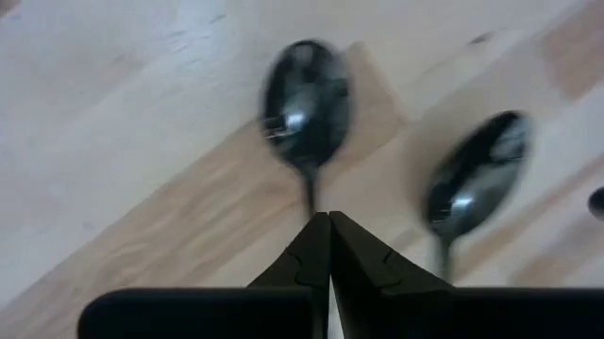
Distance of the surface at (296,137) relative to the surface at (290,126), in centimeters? around 0.5 cm
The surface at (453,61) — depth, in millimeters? around 144 mm
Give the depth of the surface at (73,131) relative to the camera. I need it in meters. around 0.127 m
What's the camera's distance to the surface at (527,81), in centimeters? around 15.1 cm
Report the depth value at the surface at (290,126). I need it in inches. around 4.8 in
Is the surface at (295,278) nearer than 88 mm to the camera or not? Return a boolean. true
